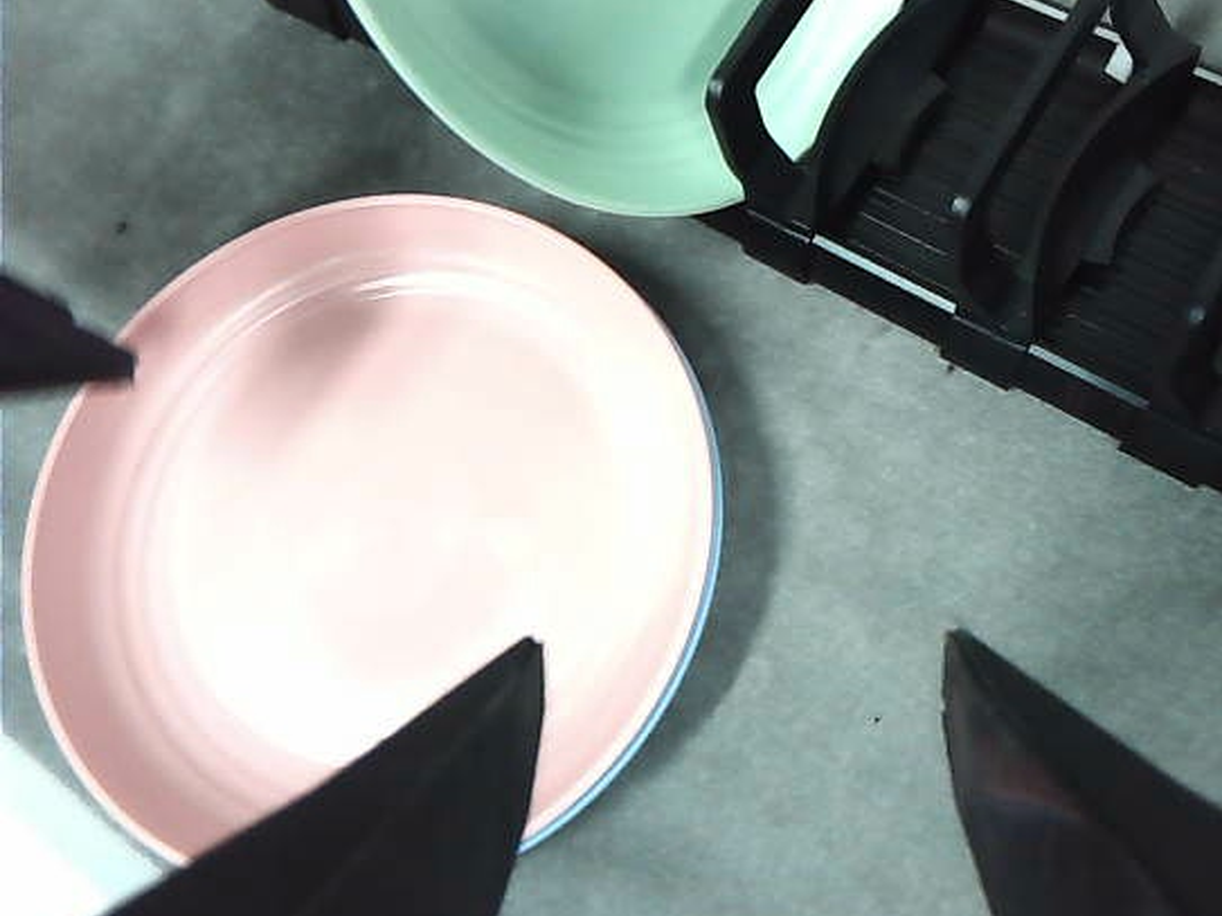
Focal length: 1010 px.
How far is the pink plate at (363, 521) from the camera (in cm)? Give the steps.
True size ≈ 20.3 cm
Opposite edges: (27, 539), (718, 512)
Size in the image = √((718 − 27)² + (539 − 512)²) = 692 px
Distance = focal length × true size ÷ size in the image = 1010 × 20.3 ÷ 692 = 29.6 cm
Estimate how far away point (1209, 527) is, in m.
0.28
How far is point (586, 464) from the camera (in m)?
0.31
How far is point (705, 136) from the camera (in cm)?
30.9
